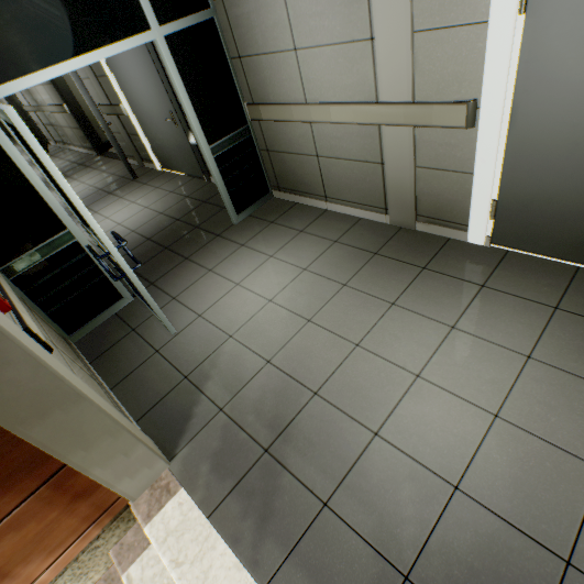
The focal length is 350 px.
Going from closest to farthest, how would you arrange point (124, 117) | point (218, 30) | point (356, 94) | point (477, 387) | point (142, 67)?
1. point (477, 387)
2. point (356, 94)
3. point (218, 30)
4. point (142, 67)
5. point (124, 117)

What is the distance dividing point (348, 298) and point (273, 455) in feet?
4.71

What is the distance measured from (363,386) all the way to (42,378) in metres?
1.83

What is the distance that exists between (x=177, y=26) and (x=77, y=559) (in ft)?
13.9

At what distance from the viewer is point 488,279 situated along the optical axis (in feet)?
9.22

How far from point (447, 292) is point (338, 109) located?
6.23ft

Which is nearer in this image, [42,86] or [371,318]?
[371,318]

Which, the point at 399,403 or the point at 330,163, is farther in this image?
the point at 330,163

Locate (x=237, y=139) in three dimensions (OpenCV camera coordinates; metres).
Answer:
(-0.64, -1.79, 4.19)

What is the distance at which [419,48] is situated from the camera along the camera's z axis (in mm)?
2520

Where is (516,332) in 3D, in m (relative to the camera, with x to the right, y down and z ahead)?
(1.55, 0.28, 2.40)

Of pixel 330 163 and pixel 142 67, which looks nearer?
pixel 330 163

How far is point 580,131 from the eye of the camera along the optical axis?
2.17 metres

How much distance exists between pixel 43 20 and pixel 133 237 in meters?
2.68

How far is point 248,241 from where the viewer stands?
418 centimetres

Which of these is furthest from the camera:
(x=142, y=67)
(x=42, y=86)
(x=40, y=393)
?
(x=42, y=86)

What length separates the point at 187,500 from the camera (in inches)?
84.2

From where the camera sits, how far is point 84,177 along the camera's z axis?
7.90 meters

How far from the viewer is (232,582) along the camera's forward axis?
1775 millimetres

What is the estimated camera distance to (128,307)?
3.82 meters

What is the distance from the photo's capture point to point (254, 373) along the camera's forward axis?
2.73 meters

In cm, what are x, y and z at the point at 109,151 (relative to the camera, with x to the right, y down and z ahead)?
(-460, -354, 905)

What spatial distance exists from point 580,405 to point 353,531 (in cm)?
146
